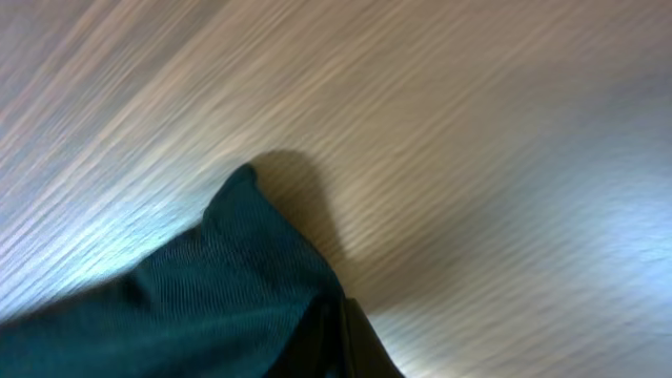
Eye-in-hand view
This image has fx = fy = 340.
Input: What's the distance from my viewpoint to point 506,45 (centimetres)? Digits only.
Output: 8.5
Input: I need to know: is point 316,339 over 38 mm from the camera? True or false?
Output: True.
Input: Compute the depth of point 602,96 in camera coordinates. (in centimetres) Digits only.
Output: 8.3
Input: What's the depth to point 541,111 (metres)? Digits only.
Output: 0.086
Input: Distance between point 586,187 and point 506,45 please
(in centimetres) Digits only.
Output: 4.1
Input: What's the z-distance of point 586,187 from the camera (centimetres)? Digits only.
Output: 8.7
